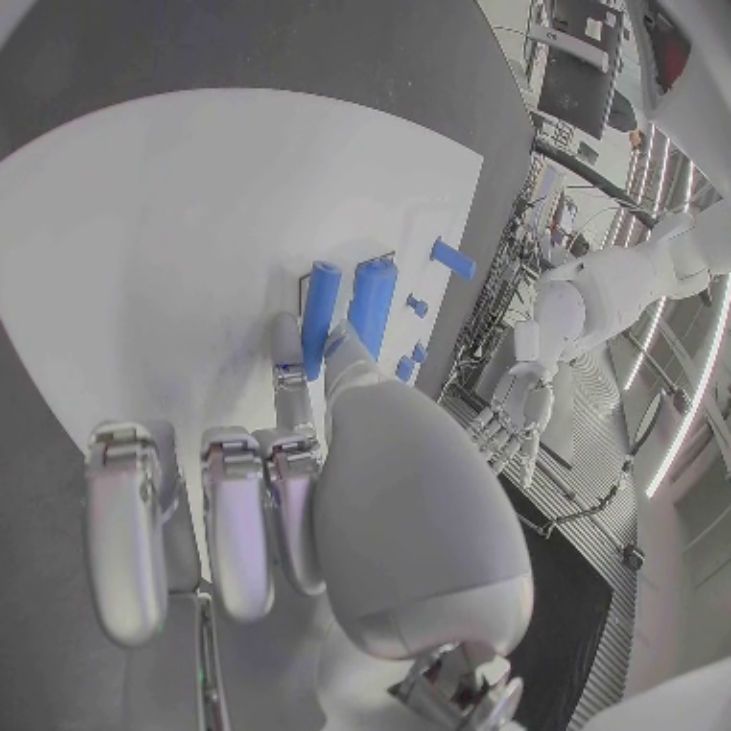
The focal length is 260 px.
The distance of the block at <375, 302> from the surface at <411, 284> is about 11 cm.
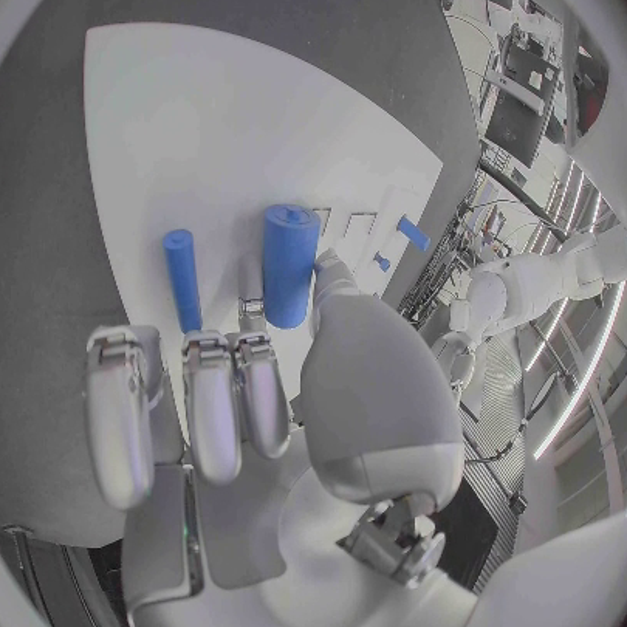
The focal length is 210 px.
The distance of the surface at <171, 344> from the thinner blue peg at <181, 279> is about 5 cm.
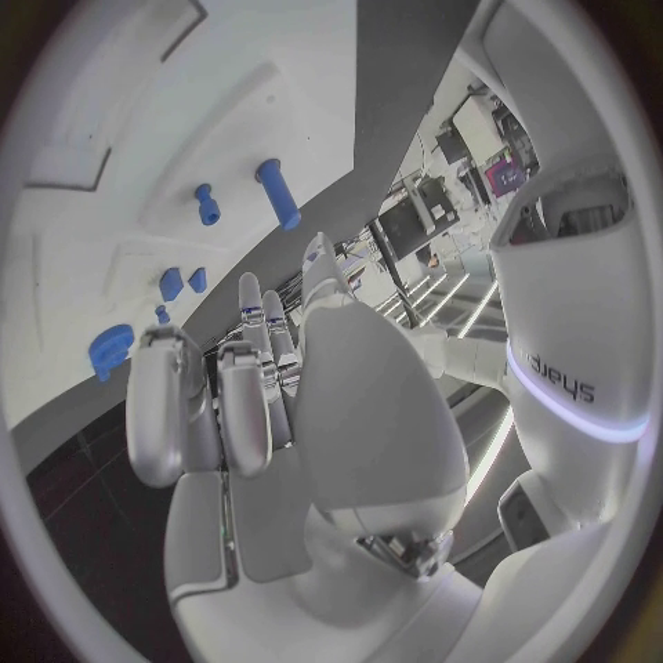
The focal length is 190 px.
The distance of the surface at <310, 138> from the small stud at <209, 206> is about 9 cm.
